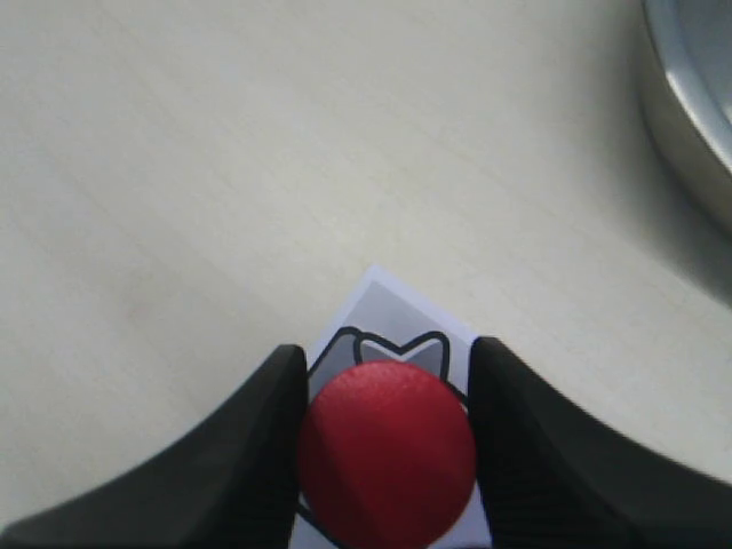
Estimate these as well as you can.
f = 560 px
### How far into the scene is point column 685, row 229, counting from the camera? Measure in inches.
~6.3 in

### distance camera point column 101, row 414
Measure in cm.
~16.9 cm

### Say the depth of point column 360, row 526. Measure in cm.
~10.1 cm

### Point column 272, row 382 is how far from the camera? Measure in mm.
~96 mm

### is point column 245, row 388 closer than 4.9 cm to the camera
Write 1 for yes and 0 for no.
0

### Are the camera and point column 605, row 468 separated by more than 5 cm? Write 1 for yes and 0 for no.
1

